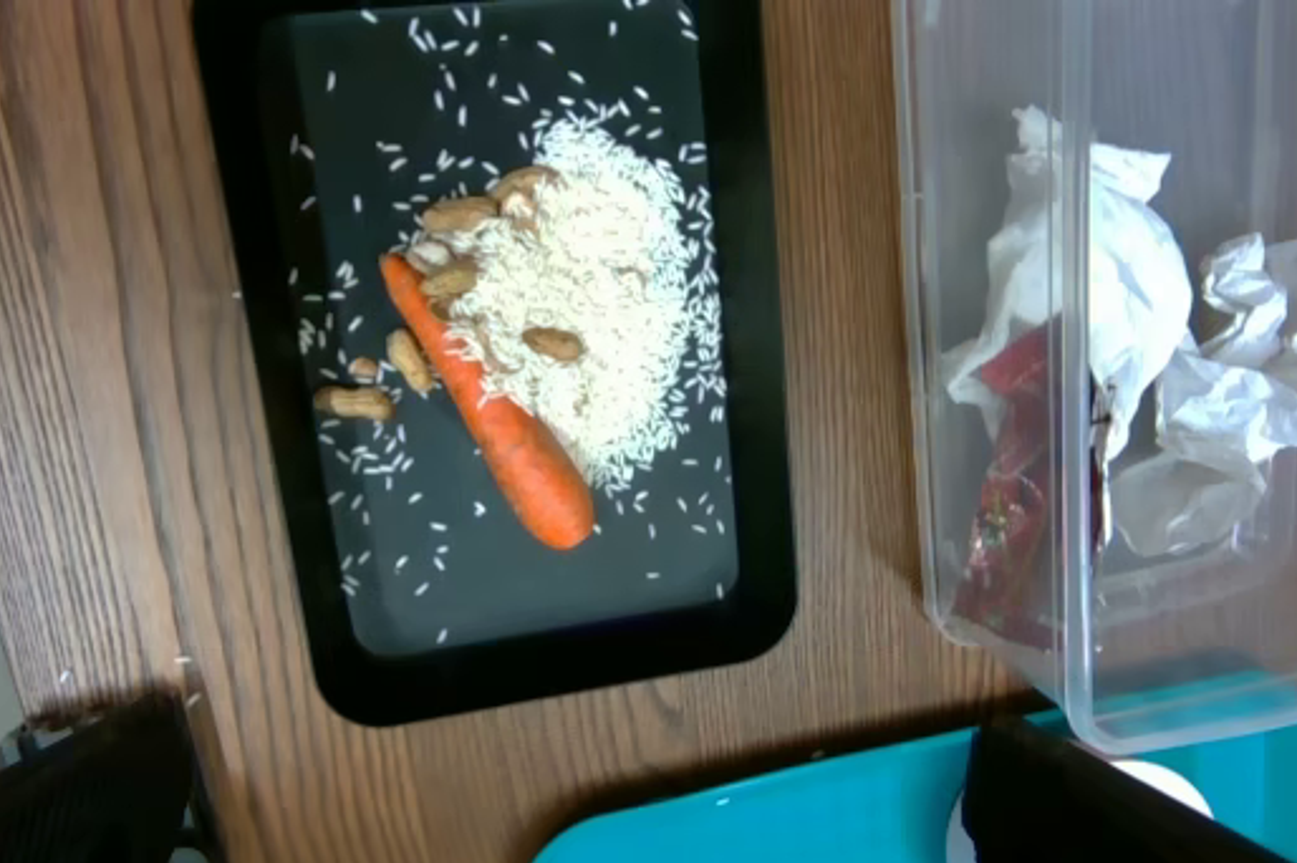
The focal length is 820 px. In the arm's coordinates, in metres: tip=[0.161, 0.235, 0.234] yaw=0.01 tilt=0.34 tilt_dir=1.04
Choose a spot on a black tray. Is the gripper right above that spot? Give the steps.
Black tray: pixel (664, 601)
Going straight down, the gripper lands at: (470, 444)
Error right in the picture ≈ 0.082 m
Error up in the picture ≈ -0.070 m
Picture right, in the arm's axes = (cos(yaw), sin(yaw)) = (cos(0.01), sin(0.01)) = (1.000, 0.010)
Picture up, in the arm's axes = (-sin(yaw), cos(yaw)) = (-0.010, 1.000)
Move = error right · picture right + error up · picture up = 0.082 · (1.000, 0.010) + (-0.070) · (-0.010, 1.000) = (0.083, -0.069) m
Goal = tip + move = (0.161, 0.235) + (0.083, -0.069) = (0.244, 0.166) m
Distance to move = √(0.083² + (-0.069)²) = 0.108 m
Lined up (within 0.02 m)? 0.108 ≥ 0.02, so no
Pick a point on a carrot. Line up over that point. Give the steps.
Carrot: pixel (541, 483)
Going straight down, the gripper lands at: (470, 444)
Error right in the picture ≈ 0.026 m
Error up in the picture ≈ -0.012 m
Picture right, in the arm's axes = (cos(yaw), sin(yaw)) = (cos(0.01), sin(0.01)) = (1.000, 0.010)
Picture up, in the arm's axes = (-sin(yaw), cos(yaw)) = (-0.010, 1.000)
Move = error right · picture right + error up · picture up = 0.026 · (1.000, 0.010) + (-0.012) · (-0.010, 1.000) = (0.026, -0.012) m
Goal = tip + move = (0.161, 0.235) + (0.026, -0.012) = (0.187, 0.223) m
Distance to move = √(0.026² + (-0.012)²) = 0.029 m
Lined up to begin with (within 0.02 m)? 0.029 ≥ 0.02, so no
